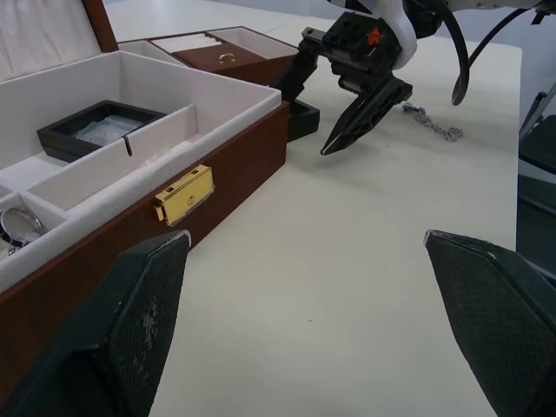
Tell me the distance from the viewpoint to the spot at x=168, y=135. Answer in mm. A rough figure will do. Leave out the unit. 264
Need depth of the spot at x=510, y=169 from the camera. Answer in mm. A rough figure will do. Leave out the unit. 282
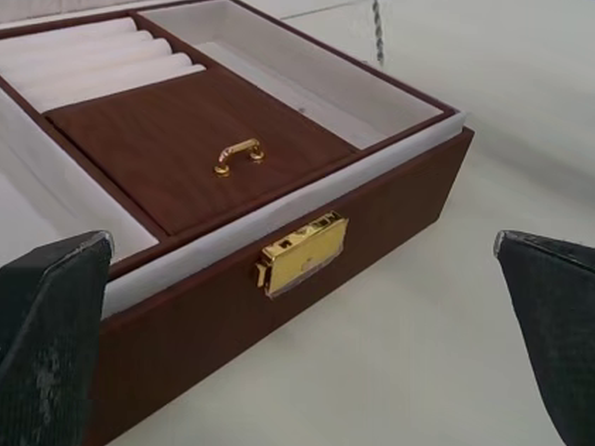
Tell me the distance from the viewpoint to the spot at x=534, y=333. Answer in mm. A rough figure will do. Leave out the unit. 93
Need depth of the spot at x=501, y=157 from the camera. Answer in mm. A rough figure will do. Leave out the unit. 335
